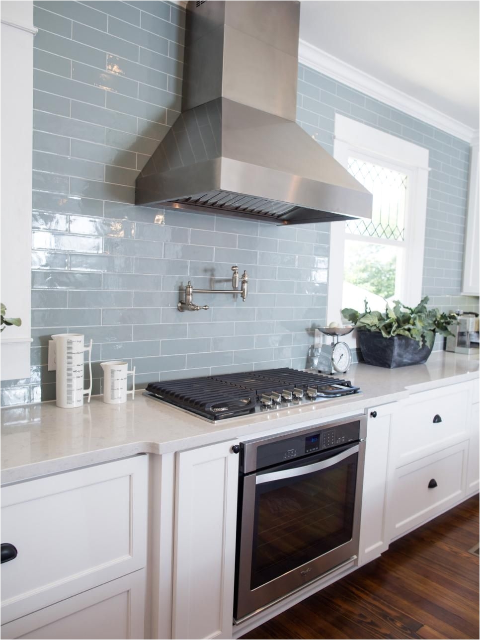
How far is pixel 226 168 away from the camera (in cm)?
166

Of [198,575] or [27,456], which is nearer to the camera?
[27,456]

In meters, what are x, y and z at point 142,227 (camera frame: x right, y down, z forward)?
(-0.42, -0.40, 2.10)

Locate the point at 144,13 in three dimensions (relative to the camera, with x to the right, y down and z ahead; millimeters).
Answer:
(-402, -1290, 2053)

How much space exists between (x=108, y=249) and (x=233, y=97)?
2.70ft

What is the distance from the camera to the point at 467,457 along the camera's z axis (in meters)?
3.12

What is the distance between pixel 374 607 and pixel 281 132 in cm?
207

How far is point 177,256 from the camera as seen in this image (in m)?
2.23

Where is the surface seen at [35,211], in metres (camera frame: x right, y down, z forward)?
(-0.75, -0.40, 1.79)

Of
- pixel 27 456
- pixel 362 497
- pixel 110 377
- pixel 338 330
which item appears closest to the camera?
pixel 27 456

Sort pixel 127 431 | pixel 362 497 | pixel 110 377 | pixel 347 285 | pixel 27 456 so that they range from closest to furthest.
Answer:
pixel 27 456 → pixel 127 431 → pixel 110 377 → pixel 362 497 → pixel 347 285

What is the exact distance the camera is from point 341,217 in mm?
2316

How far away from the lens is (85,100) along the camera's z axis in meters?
1.90

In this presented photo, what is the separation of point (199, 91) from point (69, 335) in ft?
3.86

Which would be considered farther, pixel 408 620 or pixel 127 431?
pixel 408 620

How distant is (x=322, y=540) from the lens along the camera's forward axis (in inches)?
82.6

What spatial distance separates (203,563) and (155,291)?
1.11 m

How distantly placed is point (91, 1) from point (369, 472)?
91.1 inches

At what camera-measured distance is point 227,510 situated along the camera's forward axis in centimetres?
170

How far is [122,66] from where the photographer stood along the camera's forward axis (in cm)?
201

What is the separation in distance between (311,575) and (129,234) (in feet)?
5.34

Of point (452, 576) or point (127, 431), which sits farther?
point (452, 576)

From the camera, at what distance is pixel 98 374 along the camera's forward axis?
2010 mm
